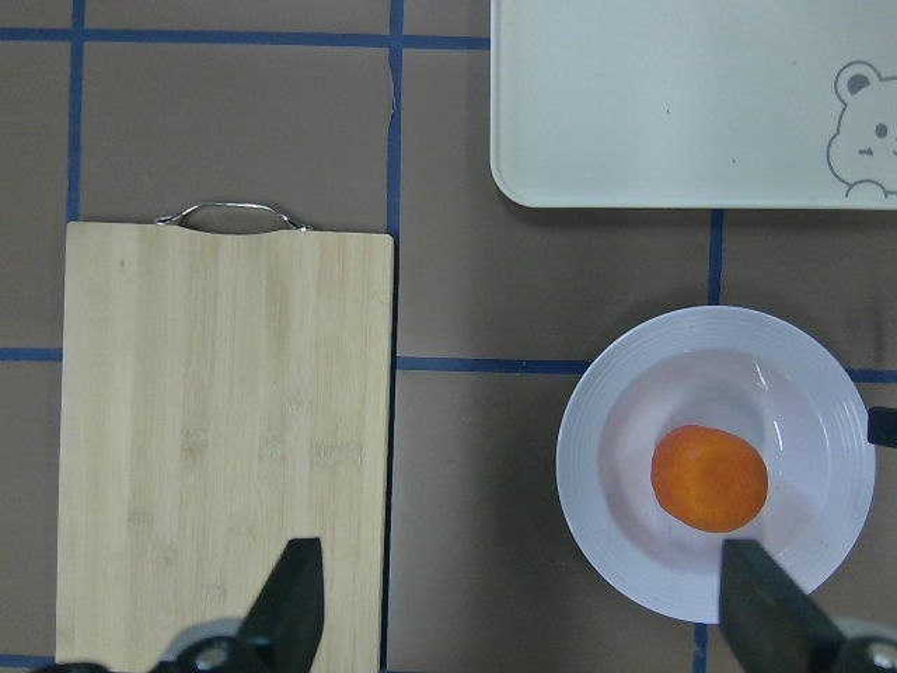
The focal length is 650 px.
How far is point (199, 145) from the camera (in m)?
0.486
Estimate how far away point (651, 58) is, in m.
0.479
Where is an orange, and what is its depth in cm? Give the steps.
Position in the image: (708, 476)
Edges: (699, 529), (719, 429)
Size in pixels = sqrt((719 - 699)^2 + (529 - 429)^2) = 102 px
Actual size ≈ 6.7 cm
Depth = focal length * actual size / size in pixels = 650 * 6.7 / 102 = 42.7 cm
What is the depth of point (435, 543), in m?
0.488
